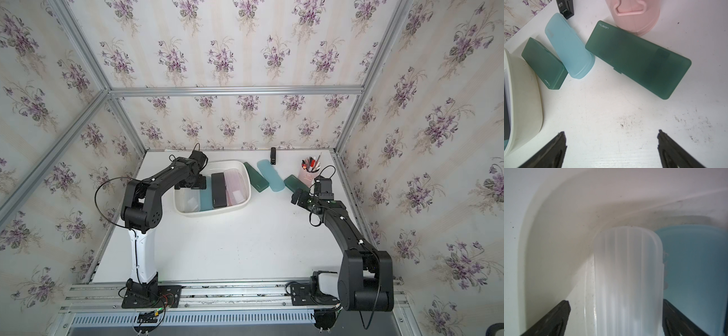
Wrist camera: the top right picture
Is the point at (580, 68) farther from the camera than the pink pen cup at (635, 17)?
Yes
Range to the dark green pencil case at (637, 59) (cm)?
Its depth is about 17.2 cm.
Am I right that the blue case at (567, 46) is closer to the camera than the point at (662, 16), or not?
No
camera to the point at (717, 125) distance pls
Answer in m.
0.149 m from the camera.
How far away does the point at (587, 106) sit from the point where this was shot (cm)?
Somewhere near 21.9 cm.
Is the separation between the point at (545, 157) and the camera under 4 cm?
No
